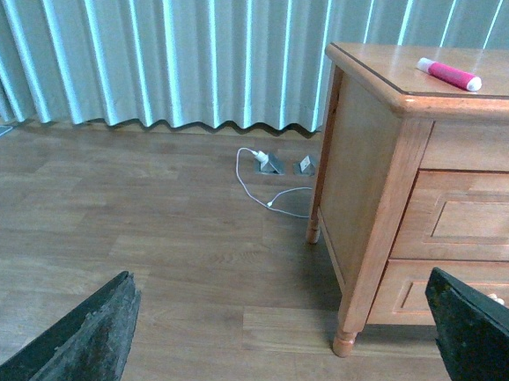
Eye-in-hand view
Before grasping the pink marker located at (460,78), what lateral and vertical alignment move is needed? 25.3 cm right; 0.2 cm up
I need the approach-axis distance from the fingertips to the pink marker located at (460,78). 36.9 cm
